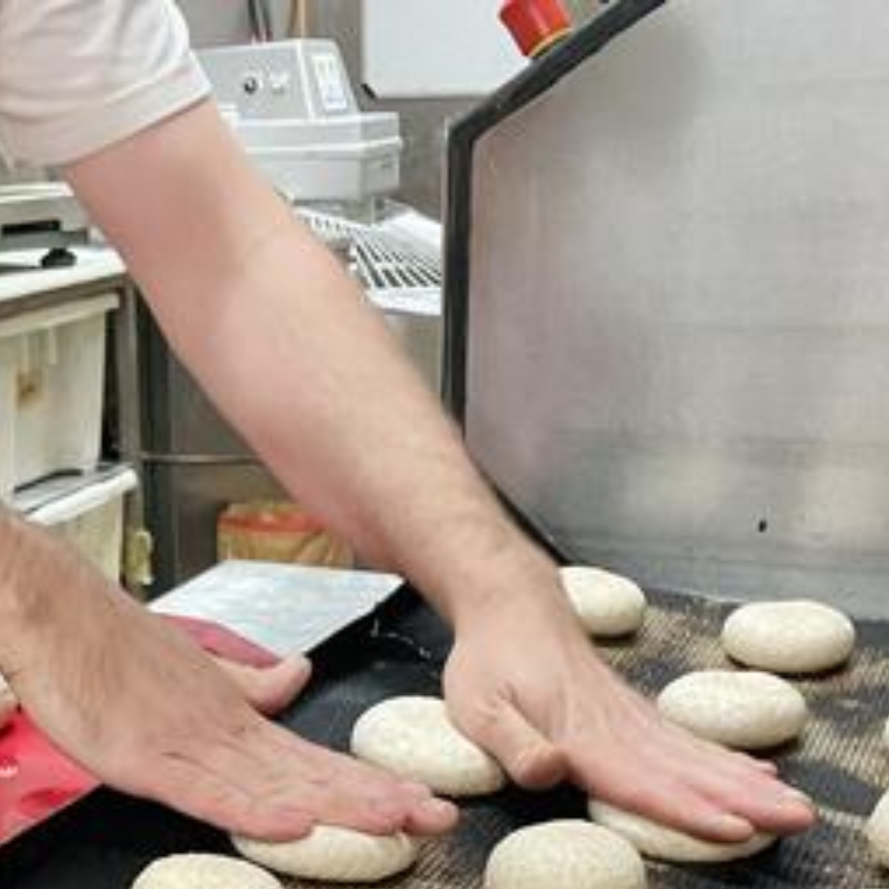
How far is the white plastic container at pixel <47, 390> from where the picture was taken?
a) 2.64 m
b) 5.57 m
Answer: a
